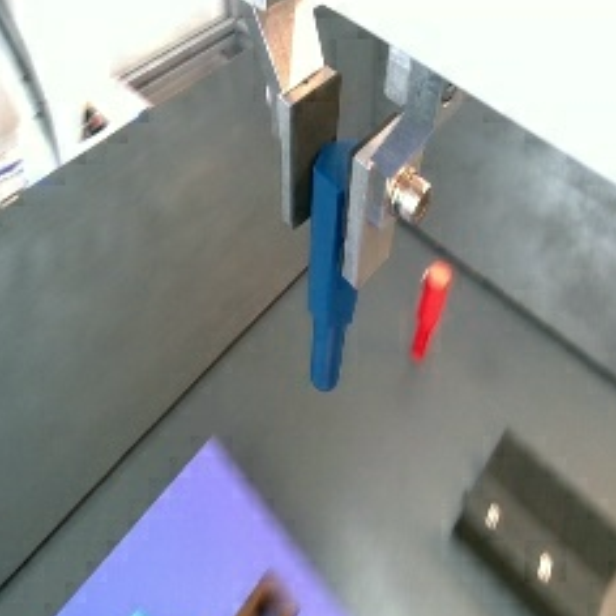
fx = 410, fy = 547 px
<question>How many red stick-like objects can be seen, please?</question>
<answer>Just one.</answer>
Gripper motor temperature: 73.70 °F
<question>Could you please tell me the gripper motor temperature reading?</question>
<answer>73.70 °F</answer>
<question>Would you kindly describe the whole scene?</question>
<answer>A metal gripper holds a blue, rod-like object above a grey surface bordered by grey walls. A red stick-like object and a dark block with two shiny round spots are on the surface, and a purple flat area with a blurry brown item is at the bottom. A bright, cluttered area is visible beyond the wall at the upper left.</answer>
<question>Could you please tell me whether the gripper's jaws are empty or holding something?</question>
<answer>The gripper's jaws are holding a blue object.</answer>
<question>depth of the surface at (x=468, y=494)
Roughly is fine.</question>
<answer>roughly 0.39 meters</answer>
